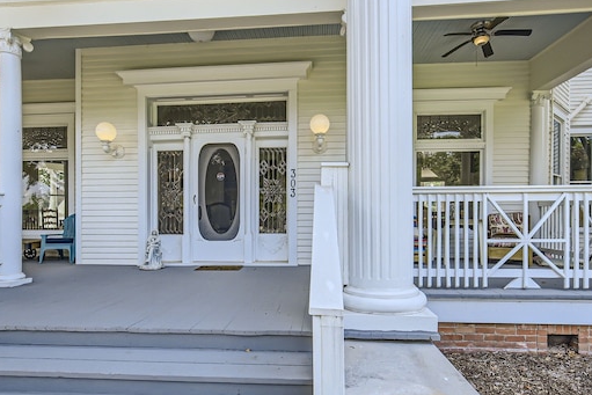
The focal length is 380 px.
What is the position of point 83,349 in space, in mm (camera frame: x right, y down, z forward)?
(-1455, 1042, 2571)

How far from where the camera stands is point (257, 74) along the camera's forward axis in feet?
18.6

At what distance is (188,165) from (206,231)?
105cm

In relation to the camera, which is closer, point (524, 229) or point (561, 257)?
point (524, 229)

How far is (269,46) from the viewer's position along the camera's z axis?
577 centimetres

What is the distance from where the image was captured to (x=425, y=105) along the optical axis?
633cm

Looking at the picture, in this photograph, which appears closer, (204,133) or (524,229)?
(524,229)

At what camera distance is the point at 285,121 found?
5.77 metres

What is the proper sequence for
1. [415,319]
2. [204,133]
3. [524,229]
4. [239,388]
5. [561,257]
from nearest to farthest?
[239,388]
[415,319]
[524,229]
[561,257]
[204,133]

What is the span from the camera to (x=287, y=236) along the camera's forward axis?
18.5 feet

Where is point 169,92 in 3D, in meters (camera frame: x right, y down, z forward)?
(-1.94, -1.62, 5.87)

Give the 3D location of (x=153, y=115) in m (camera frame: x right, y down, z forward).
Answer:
(-2.26, -1.30, 6.04)

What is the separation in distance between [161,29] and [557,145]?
23.3ft

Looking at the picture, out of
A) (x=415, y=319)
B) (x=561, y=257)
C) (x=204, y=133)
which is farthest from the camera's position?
(x=204, y=133)

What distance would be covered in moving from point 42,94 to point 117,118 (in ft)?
7.04

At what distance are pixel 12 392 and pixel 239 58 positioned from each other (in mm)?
4886

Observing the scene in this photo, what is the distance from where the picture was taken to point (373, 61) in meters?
2.97

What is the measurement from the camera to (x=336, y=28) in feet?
18.1

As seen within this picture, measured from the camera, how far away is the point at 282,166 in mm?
5746

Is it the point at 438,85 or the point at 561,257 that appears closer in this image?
the point at 561,257

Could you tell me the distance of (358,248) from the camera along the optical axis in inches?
118

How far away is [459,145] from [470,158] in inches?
12.0

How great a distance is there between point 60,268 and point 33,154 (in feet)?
8.75
